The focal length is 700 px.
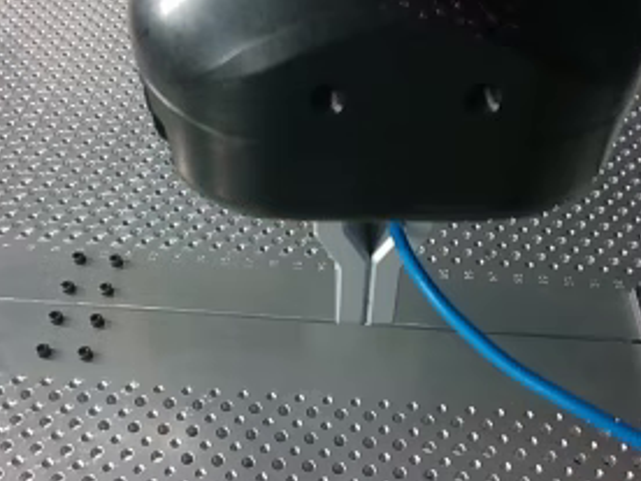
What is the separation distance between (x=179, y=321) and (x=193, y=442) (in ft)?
0.335

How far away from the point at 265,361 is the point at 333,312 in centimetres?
6.8

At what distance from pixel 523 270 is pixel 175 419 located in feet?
0.988

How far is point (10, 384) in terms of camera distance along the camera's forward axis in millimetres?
492

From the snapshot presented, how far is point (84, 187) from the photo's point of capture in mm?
632

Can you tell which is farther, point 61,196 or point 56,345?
point 61,196

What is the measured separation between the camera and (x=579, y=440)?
478mm

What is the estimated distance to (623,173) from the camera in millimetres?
664

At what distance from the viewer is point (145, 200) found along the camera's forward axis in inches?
24.52

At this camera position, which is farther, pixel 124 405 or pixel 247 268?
pixel 247 268

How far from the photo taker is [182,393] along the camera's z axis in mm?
492

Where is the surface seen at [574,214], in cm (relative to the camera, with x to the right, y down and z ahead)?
(22.4, -2.2, 62.6)

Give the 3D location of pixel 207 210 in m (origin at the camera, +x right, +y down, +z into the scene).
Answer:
(-0.099, -0.026, 0.618)

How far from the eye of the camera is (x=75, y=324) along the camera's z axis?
0.530 metres

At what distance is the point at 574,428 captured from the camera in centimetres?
48.5

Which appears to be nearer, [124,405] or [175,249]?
[124,405]

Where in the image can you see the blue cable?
(512, 365)

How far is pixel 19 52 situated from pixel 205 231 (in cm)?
34.4
